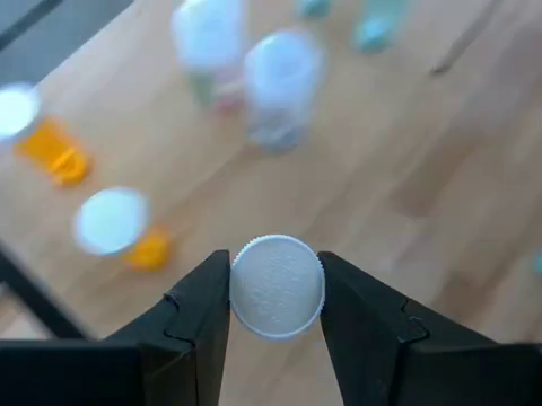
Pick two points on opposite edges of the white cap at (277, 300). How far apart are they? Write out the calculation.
True size: about 2.6 cm
Edge pixels: (277, 235), (277, 338)
Size in the image = 338 - 235 = 103 px
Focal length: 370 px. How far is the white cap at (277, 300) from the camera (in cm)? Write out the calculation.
Distance = focal length * true size / size in the image = 370 * 2.6 / 103 = 9.3 cm
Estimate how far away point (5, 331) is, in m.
0.33
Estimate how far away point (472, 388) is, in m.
0.05
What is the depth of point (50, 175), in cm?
20.8
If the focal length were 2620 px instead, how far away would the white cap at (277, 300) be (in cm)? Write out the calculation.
Distance = focal length * true size / size in the image = 2620 * 2.6 / 103 = 66.1 cm
